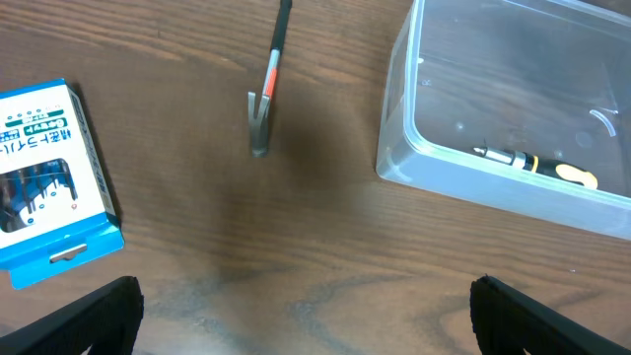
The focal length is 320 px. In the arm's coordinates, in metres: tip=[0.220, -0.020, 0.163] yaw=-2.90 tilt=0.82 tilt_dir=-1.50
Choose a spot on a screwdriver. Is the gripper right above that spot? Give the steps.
Screwdriver: at (553, 168)
Going straight down, the gripper lands at: (276, 291)
Gap right in the picture ~ 0.263 m
Gap up in the picture ~ 0.115 m
Picture right, in the arm's axes = (cos(yaw), sin(yaw)) = (cos(-2.90), sin(-2.90)) = (-0.971, -0.239)
Picture up, in the arm's axes = (-sin(yaw), cos(yaw)) = (0.239, -0.971)
Move = gap right * picture right + gap up * picture up = 0.263 * (-0.971, -0.239) + 0.115 * (0.239, -0.971) = (-0.228, -0.175) m
Target = tip + move = (0.220, -0.020) + (-0.228, -0.175) = (-0.008, -0.195) m
Length of the move = sqrt((-0.228)**2 + (-0.175)**2) = 0.287 m
Lined up (within 0.02 m)? 0.287 >= 0.02, so no
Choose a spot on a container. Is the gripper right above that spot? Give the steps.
Container: at (509, 73)
Going straight down, the gripper lands at: (276, 291)
Gap right in the picture ~ 0.258 m
Gap up in the picture ~ 0.242 m
Picture right, in the arm's axes = (cos(yaw), sin(yaw)) = (cos(-2.90), sin(-2.90)) = (-0.971, -0.239)
Picture up, in the arm's axes = (-sin(yaw), cos(yaw)) = (0.239, -0.971)
Move = gap right * picture right + gap up * picture up = 0.258 * (-0.971, -0.239) + 0.242 * (0.239, -0.971) = (-0.193, -0.297) m
Target = tip + move = (0.220, -0.020) + (-0.193, -0.297) = (0.027, -0.317) m
Length of the move = sqrt((-0.193)**2 + (-0.297)**2) = 0.354 m
Lined up (within 0.02 m)? 0.354 >= 0.02, so no
